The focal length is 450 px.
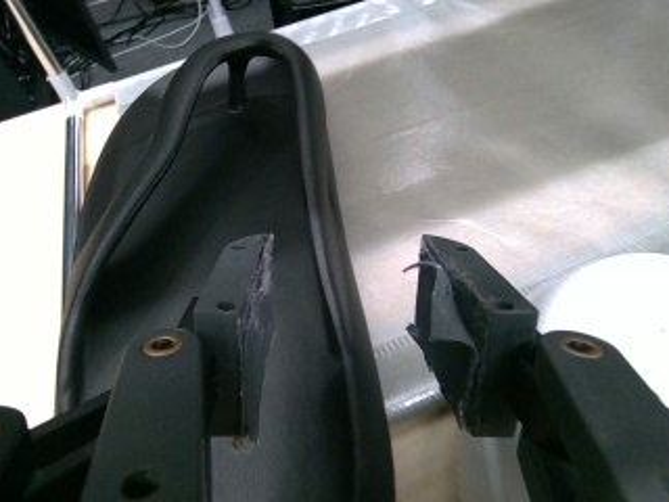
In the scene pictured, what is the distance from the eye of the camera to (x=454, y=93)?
25.3 cm

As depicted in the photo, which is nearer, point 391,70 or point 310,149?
point 310,149

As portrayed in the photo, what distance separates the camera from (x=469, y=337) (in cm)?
8.3

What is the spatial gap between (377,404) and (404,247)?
0.275 ft

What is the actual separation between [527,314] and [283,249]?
0.092m

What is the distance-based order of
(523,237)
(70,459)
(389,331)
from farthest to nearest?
(523,237), (389,331), (70,459)

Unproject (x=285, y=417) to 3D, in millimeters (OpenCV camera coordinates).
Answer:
(-13, 42, 114)

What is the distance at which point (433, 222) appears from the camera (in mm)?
194

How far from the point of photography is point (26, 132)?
278 millimetres

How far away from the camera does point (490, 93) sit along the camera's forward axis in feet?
0.822

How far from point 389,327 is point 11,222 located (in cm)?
20.5

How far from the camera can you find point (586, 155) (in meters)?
0.213

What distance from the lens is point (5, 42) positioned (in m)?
1.292

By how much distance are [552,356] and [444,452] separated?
3.46 inches

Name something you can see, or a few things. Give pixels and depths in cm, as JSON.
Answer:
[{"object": "smooth rubbery strap", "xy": [325, 189], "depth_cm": 14.3}]

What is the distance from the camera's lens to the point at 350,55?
0.289m

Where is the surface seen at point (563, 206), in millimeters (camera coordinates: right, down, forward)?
(95, -19, 194)

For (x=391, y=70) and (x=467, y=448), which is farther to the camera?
(x=391, y=70)
